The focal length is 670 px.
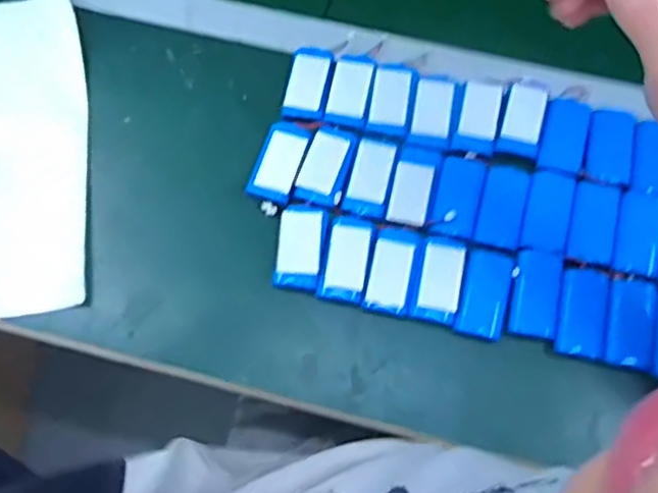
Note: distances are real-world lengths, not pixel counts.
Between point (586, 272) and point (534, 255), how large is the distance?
0.042m

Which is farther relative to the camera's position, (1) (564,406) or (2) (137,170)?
(2) (137,170)

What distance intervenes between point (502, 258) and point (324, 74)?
8.57 inches

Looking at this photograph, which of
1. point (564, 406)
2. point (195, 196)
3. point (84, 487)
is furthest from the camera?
point (195, 196)

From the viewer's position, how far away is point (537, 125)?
1.802ft

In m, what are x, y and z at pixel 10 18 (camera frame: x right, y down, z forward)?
(-0.282, -0.202, 0.610)

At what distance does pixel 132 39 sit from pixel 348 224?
270 millimetres

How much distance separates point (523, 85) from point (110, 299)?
0.390 metres

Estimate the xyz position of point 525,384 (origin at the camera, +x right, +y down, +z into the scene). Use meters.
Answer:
(0.153, 0.107, 0.511)

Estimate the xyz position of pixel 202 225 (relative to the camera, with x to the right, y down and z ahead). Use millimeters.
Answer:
(-106, -18, 569)

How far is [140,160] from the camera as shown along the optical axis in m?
0.590

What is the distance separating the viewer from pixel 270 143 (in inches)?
22.01

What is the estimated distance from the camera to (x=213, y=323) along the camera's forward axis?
548 mm

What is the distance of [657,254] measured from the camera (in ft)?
1.674

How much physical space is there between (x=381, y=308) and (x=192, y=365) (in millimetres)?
158

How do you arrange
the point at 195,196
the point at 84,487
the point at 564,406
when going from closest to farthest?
the point at 84,487 → the point at 564,406 → the point at 195,196

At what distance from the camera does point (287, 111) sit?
1.872ft

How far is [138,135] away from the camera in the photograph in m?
0.594

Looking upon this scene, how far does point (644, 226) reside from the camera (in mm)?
518

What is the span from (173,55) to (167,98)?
4.2cm

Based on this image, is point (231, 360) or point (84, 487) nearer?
point (84, 487)

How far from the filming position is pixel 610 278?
51.0 cm
